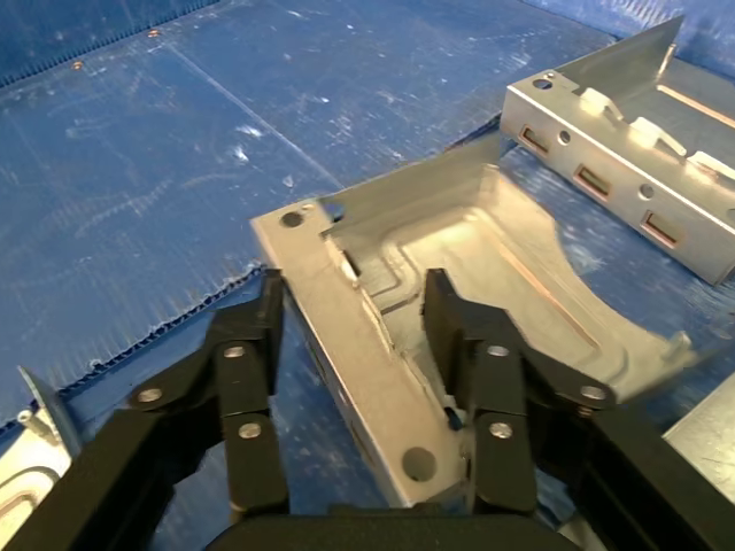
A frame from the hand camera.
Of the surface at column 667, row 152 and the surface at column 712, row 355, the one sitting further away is the surface at column 667, row 152.
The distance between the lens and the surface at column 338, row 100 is 0.266 m.
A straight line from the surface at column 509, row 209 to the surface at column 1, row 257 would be 0.218 m long.
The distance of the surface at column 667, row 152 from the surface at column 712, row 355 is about 0.076 m.
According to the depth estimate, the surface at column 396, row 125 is 0.250 m from the camera.
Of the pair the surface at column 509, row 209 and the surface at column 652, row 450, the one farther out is the surface at column 509, row 209.
